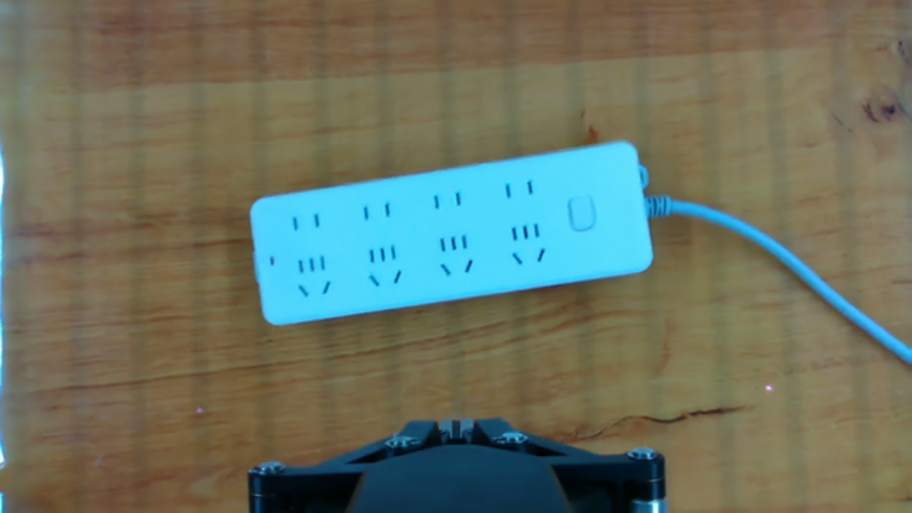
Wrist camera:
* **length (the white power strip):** 8.8 in
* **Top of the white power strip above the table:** 1.2 in
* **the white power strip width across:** 2.9 in
